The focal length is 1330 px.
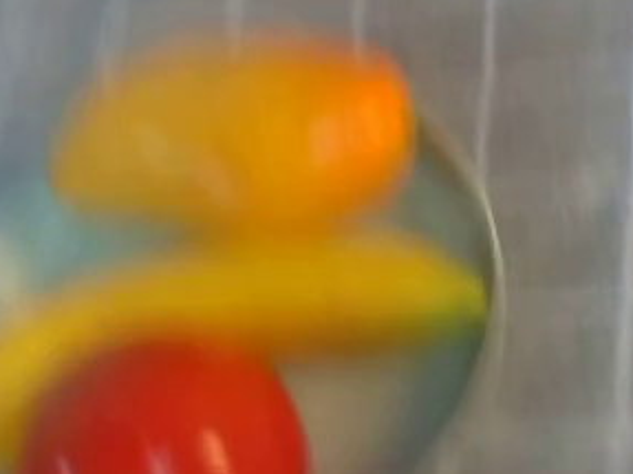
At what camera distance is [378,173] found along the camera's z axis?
1.272 ft

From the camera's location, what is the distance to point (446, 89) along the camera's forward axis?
43.4cm

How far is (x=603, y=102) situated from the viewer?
1.345 ft

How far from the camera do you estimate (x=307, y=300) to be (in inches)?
15.12

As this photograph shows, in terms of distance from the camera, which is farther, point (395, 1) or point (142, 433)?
point (395, 1)

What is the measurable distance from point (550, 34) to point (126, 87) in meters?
0.134

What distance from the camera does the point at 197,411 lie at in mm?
351

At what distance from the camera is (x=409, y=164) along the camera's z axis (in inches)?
16.21

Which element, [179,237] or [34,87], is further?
[34,87]

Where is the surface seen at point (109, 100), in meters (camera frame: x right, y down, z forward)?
(-0.064, -0.042, 0.418)

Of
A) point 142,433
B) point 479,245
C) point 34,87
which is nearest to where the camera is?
point 142,433

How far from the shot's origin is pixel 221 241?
40.3cm

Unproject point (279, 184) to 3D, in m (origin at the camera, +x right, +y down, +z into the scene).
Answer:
(-0.011, -0.015, 0.383)

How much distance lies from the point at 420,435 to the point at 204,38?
6.97 inches

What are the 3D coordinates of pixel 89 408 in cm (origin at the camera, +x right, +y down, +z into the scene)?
(-6.1, 4.6, 35.6)

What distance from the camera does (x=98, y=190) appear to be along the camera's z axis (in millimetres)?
421

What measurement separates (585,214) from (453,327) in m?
0.052

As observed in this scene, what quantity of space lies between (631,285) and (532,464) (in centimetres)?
5.9

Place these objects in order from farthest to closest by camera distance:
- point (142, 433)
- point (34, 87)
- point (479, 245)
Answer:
point (34, 87) → point (479, 245) → point (142, 433)

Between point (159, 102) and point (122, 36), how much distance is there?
10.4cm

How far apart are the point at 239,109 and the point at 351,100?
0.107 feet

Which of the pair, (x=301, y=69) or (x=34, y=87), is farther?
(x=34, y=87)

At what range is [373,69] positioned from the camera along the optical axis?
39.9 centimetres
